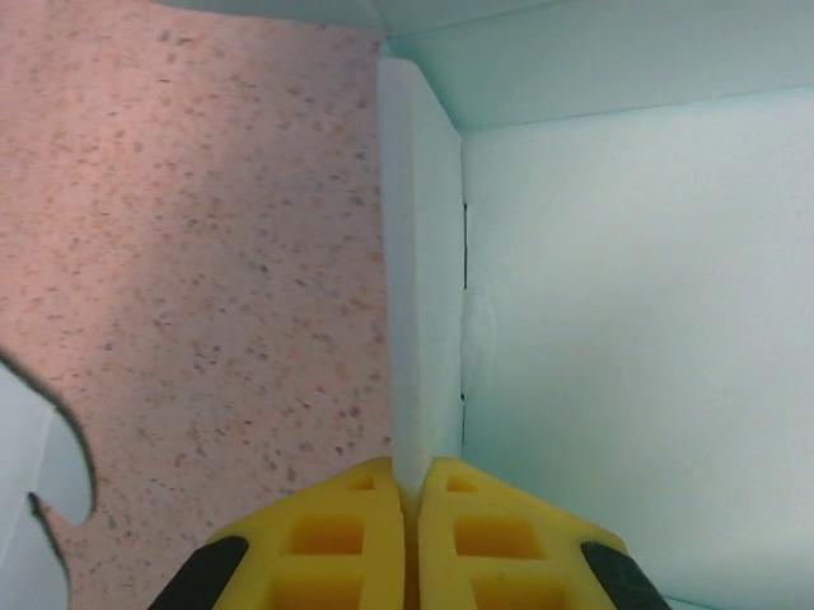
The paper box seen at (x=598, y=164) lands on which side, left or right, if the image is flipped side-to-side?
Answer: Left
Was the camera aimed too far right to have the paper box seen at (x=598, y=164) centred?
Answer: No
